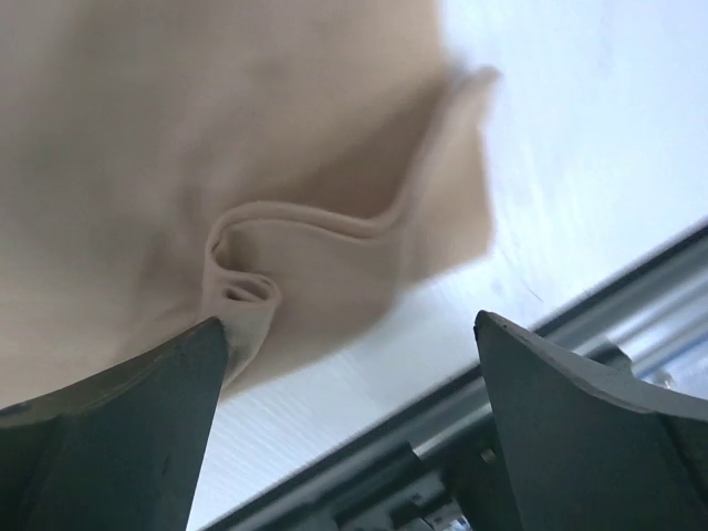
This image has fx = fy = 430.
In camera coordinates, point <310, 58> has a depth of 13.7 cm.
Between point <403, 514> and point <199, 502>, the more distant from the lens is point <403, 514>.
Point <573, 216> appears at a camera distance of 20.7 cm.
Looking through the camera, point <205, 42> is about 12.5 cm away.
A straight line from point <403, 514> to point <205, 42> would be 28.0 cm long.
The estimated depth of point <170, 58> from the camera is 12.4 cm.
